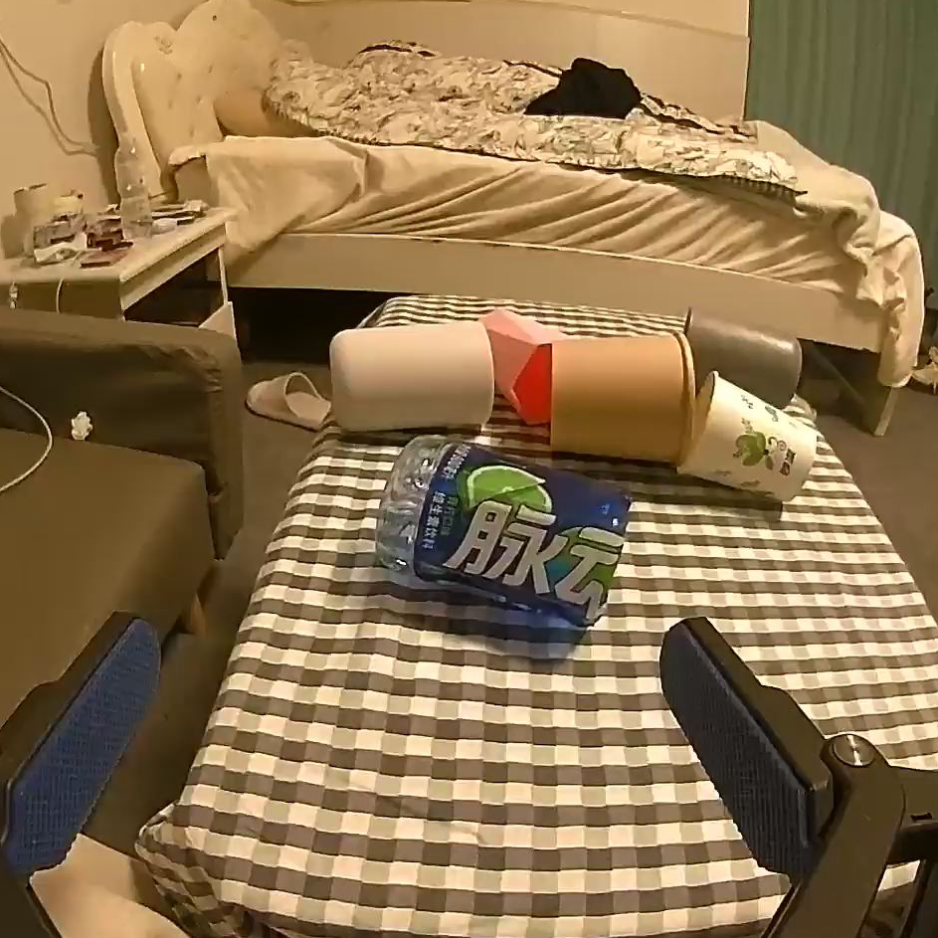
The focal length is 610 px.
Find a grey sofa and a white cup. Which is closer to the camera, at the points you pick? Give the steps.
Grey sofa: pixel (58, 561), depth ~ 58.3 cm
White cup: pixel (412, 375), depth ~ 38.8 cm
Compare the depths: 38.8 < 58.3
Closer to the camera: white cup
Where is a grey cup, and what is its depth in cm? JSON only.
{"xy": [745, 355], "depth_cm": 43.3}
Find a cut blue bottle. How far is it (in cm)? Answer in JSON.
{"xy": [506, 542], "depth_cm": 26.0}
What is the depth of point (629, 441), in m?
0.36
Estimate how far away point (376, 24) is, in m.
2.31
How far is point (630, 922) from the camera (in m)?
0.16
